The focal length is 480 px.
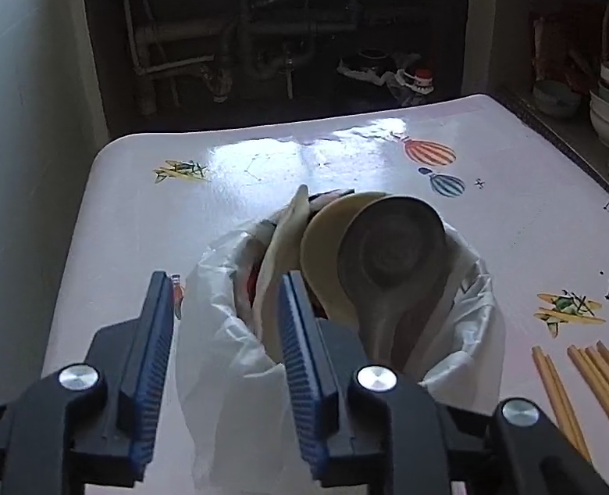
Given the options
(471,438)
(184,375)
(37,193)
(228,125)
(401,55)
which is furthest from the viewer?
(228,125)

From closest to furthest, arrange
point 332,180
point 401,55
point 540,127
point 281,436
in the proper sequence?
point 281,436, point 332,180, point 540,127, point 401,55

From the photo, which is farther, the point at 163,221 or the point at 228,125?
the point at 228,125

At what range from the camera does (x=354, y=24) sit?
137.6 cm

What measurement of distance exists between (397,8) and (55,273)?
124.7cm

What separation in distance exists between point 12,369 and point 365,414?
768mm

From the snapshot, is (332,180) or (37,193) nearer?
(332,180)

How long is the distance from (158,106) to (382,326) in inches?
65.02

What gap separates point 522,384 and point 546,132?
28.51 inches

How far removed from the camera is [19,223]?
734mm

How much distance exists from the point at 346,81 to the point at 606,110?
76.7 centimetres

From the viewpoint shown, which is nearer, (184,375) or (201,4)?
(184,375)

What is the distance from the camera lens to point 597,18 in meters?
0.934

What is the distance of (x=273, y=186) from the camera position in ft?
1.663

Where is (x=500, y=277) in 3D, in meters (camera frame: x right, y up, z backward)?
(0.175, -0.031, -0.402)

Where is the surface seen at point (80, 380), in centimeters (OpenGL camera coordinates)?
(-3.7, -2.4, -7.4)

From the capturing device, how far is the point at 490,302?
0.163 meters

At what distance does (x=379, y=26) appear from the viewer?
139.8cm

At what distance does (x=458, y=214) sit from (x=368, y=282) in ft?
1.011

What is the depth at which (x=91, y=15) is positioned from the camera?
1049mm

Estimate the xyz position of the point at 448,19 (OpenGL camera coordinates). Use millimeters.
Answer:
(488, 699, -1373)

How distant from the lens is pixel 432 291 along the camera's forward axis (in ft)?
0.632

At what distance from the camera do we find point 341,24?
1.374 metres
